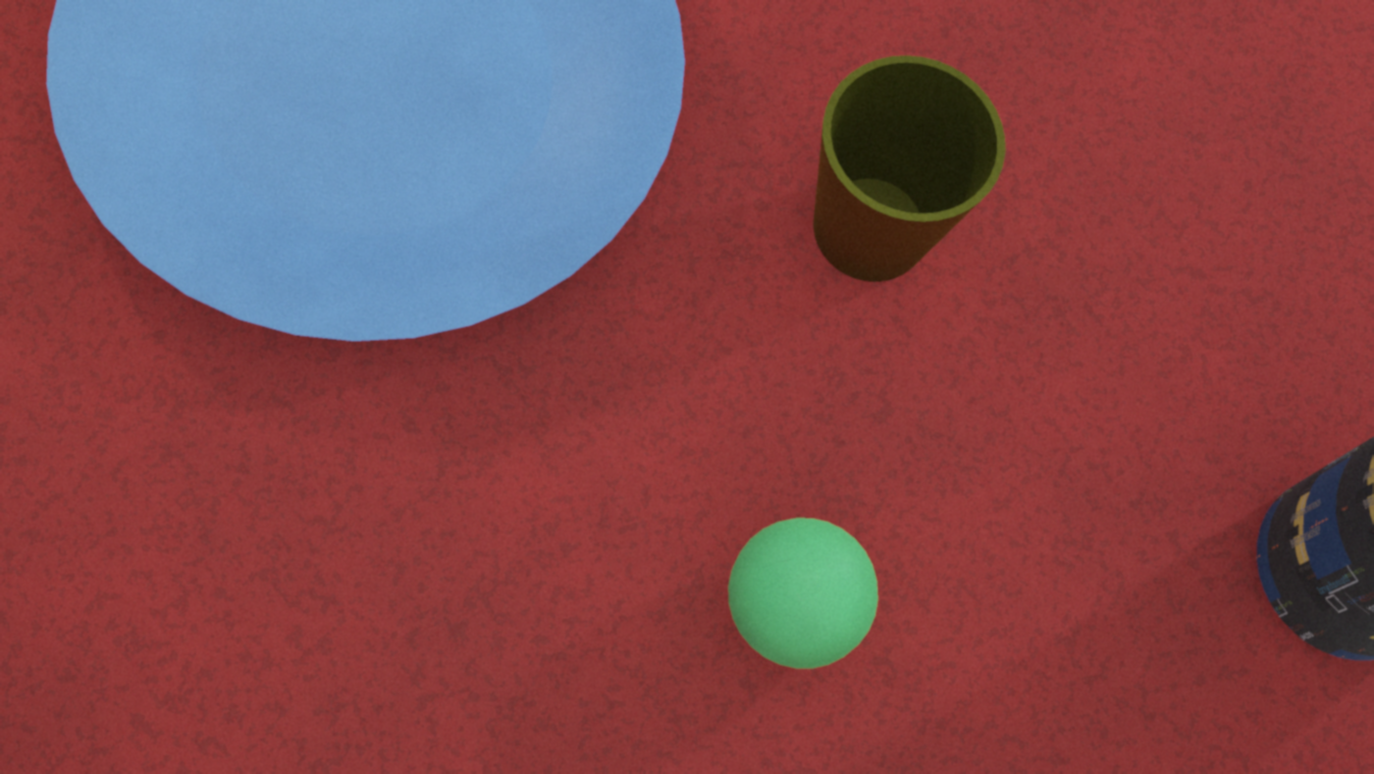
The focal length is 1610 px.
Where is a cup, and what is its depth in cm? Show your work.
Pixel: (902, 163)
Endpoints: (815, 235), (973, 80)
Span in pixels = √((973 - 815)² + (235 - 80)²) = 221 px
Physical span ≈ 8.6 cm
Depth = focal length · physical span / span in pixels = 1610 · 8.6 / 221 = 62.7 cm
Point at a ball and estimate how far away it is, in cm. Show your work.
Pixel: (803, 592)
Endpoints: (728, 593), (876, 593)
Span in pixels = 876 - 728 = 148 px
Physical span ≈ 5.1 cm
Depth = focal length · physical span / span in pixels = 1610 · 5.1 / 148 = 55.5 cm
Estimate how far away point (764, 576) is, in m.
0.55
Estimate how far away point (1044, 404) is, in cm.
63.6
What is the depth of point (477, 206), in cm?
63.6
